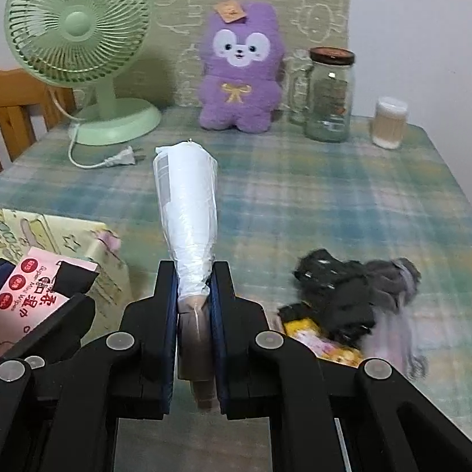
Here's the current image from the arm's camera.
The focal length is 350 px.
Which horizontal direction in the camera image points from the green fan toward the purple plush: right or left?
right
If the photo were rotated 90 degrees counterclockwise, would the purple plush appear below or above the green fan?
above
